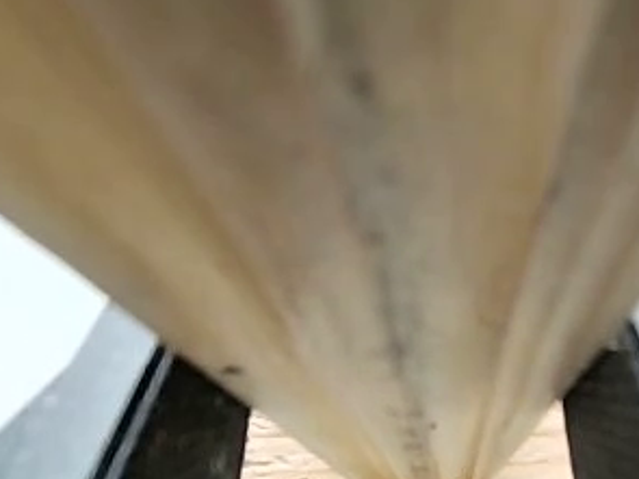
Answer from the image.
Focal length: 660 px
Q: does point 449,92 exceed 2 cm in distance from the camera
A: Yes
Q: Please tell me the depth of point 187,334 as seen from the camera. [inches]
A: 2.6 in
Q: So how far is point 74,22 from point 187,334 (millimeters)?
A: 36 mm
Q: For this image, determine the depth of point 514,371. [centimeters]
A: 6.9 cm
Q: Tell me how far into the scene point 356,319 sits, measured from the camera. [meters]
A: 0.059 m
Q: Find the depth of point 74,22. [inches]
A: 1.4 in
